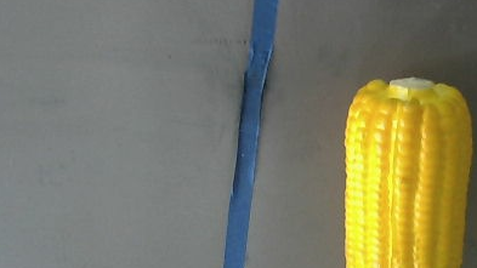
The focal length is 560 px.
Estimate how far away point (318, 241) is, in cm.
27.3
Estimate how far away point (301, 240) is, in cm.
27.3
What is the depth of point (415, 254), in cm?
22.4
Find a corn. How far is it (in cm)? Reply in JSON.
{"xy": [408, 134], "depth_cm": 20.9}
